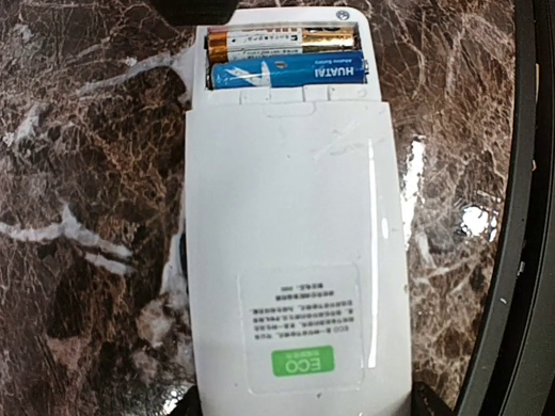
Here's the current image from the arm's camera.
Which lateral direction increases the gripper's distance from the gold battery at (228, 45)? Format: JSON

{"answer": "right"}

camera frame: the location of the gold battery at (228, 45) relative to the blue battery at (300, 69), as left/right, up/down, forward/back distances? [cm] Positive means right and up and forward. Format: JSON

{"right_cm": -2.1, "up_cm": 0.9, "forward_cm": 0.1}

